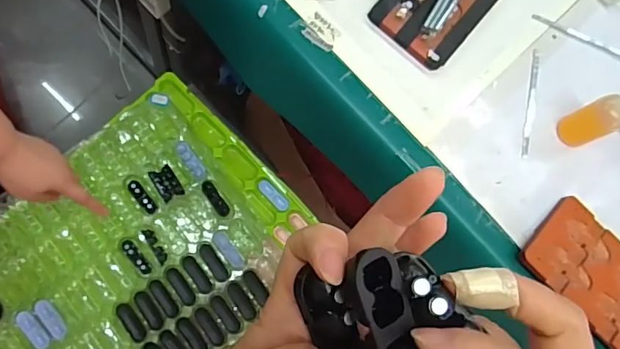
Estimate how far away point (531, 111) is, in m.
0.55
